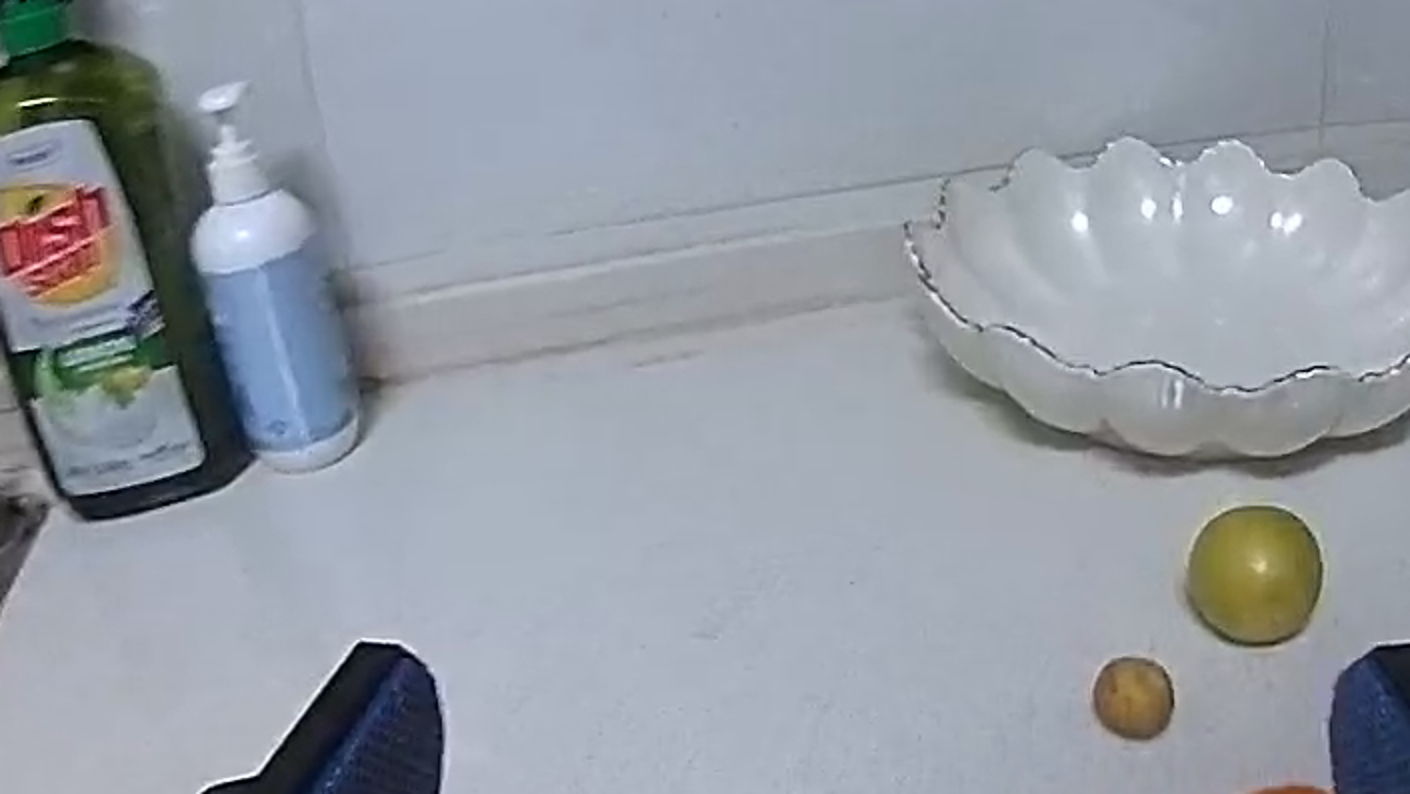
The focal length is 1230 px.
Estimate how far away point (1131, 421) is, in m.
0.49
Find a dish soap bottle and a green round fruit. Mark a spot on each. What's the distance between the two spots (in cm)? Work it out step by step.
Dish soap bottle: pixel (89, 273), depth ≈ 47.4 cm
Green round fruit: pixel (1253, 573), depth ≈ 40.5 cm
Offset across the image ≈ 49.9 cm
Depth offset = 47.4 - 40.5 = 6.9 cm
Straight-line distance = sqrt(offset across the image^2 + depth offset^2) = sqrt(49.9^2 + 6.9^2) = 50.4 cm
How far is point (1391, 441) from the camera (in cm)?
53.4
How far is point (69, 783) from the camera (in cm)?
36.1
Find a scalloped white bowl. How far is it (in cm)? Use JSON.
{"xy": [1197, 293], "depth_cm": 66.5}
